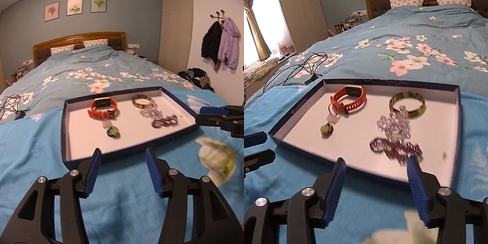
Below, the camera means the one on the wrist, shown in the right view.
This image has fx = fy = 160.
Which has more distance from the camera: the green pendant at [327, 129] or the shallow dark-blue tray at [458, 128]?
green pendant
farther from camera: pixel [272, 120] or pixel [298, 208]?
pixel [272, 120]
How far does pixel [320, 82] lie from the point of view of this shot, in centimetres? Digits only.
36.5
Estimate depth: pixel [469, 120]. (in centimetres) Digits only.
21.3
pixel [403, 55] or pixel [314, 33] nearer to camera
pixel [403, 55]
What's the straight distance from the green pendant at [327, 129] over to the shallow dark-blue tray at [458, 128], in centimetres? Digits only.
19.7
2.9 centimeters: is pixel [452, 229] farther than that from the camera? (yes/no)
Yes.
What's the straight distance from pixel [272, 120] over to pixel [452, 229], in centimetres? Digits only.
39.6
